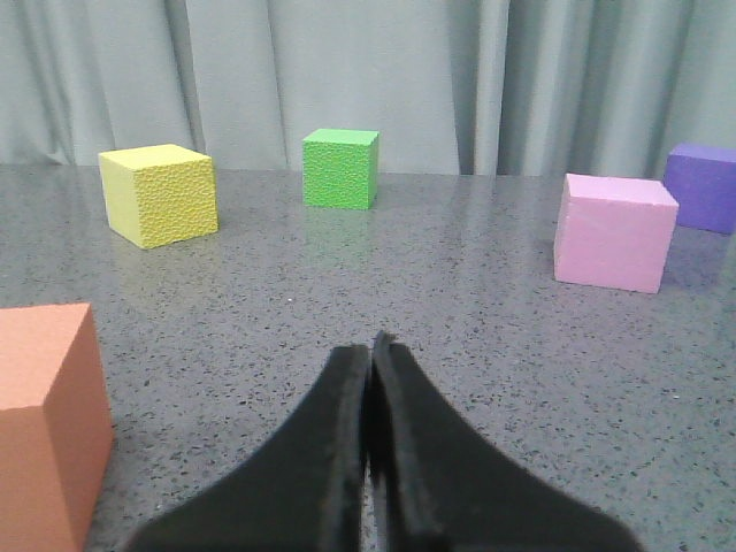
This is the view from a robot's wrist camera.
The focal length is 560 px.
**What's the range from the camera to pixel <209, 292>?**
The distance from the camera to pixel <209, 292> comes out to 35.0 cm.

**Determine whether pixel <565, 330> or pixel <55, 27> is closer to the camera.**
Checking pixel <565, 330> against pixel <55, 27>, the one with less depth is pixel <565, 330>.

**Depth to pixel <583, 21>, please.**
The depth of pixel <583, 21> is 61.0 cm.

